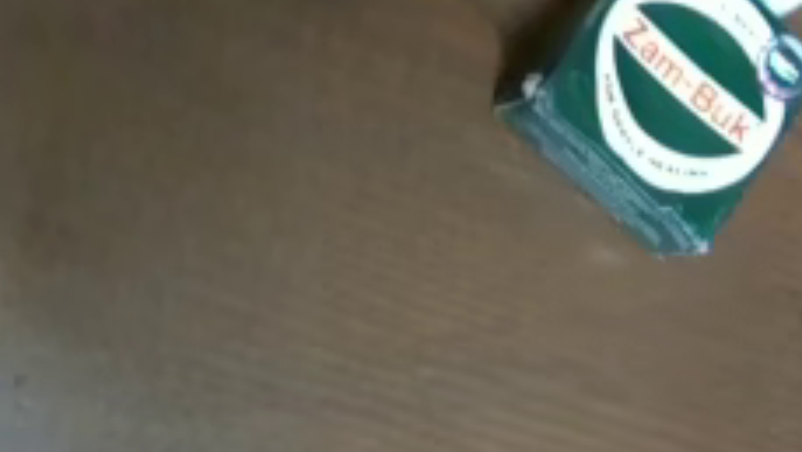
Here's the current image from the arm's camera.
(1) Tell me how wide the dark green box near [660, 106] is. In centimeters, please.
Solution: 6.1 centimeters
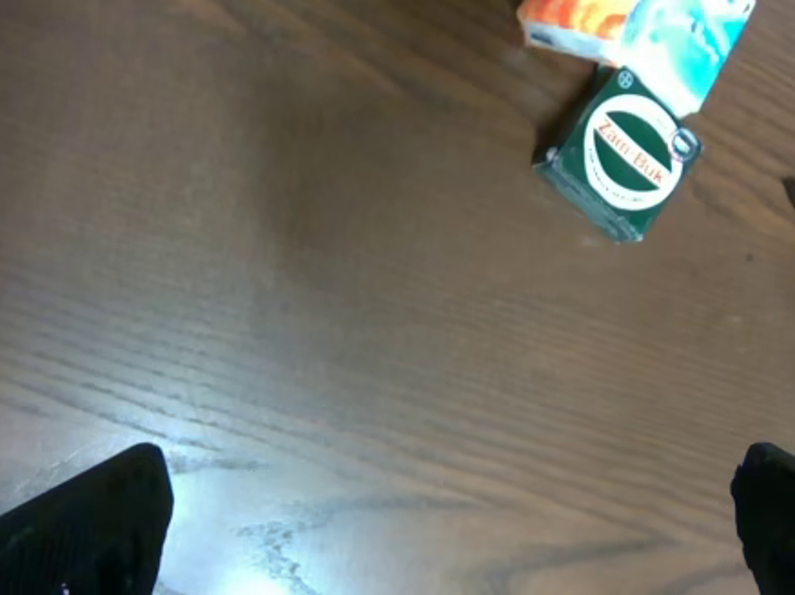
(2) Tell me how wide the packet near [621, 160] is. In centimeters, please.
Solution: 6.0 centimeters
